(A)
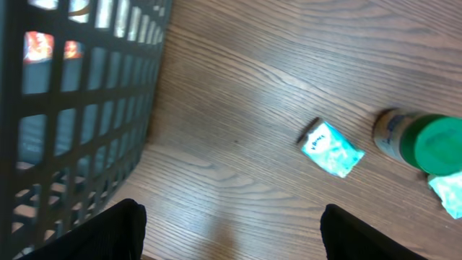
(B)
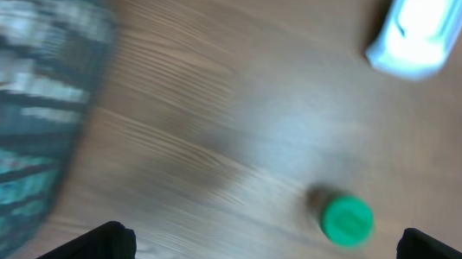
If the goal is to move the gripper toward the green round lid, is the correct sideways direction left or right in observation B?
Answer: right
